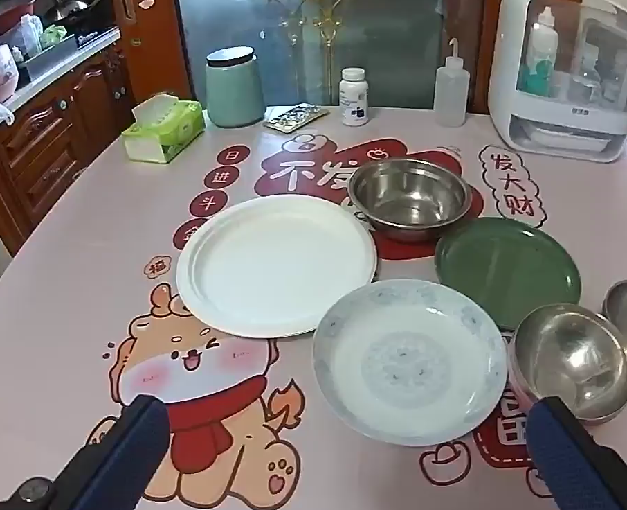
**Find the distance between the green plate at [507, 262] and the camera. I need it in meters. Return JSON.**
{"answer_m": 0.461}

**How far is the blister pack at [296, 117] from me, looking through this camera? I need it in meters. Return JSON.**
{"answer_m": 0.781}

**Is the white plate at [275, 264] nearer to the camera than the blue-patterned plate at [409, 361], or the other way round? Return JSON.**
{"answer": "blue-patterned plate"}

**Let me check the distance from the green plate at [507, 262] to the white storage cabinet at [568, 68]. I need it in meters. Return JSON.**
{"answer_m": 0.395}

